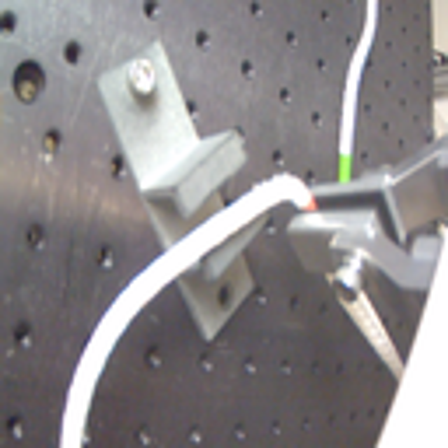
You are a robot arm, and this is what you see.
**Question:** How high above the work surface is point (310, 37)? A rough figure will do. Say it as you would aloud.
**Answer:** Zero centimetres

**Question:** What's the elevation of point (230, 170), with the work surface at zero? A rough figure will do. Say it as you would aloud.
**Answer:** Three centimetres

